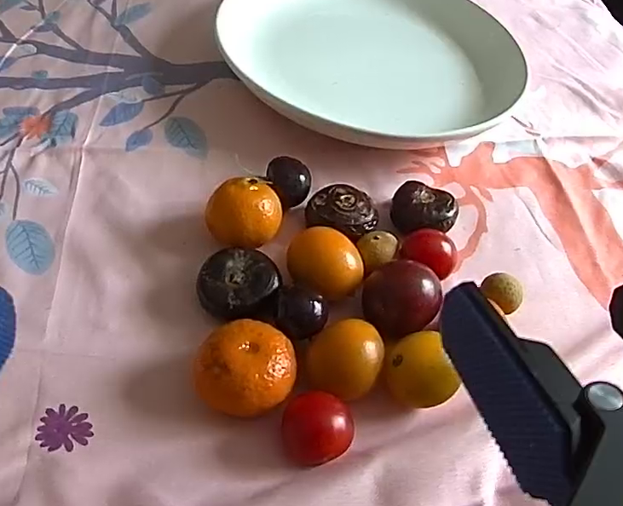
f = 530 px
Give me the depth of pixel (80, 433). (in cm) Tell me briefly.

From the viewpoint of this photo, pixel (80, 433) is 21.3cm away.

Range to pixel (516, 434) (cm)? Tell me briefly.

Seen from the camera, pixel (516, 434) lies at a depth of 8.8cm.

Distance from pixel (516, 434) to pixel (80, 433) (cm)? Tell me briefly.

Taking depth into account, pixel (80, 433) and pixel (516, 434) are 19.3cm apart.

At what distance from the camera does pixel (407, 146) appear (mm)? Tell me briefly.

The z-distance from the camera to pixel (407, 146) is 328mm.

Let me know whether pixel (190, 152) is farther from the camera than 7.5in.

yes

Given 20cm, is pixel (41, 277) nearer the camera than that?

no

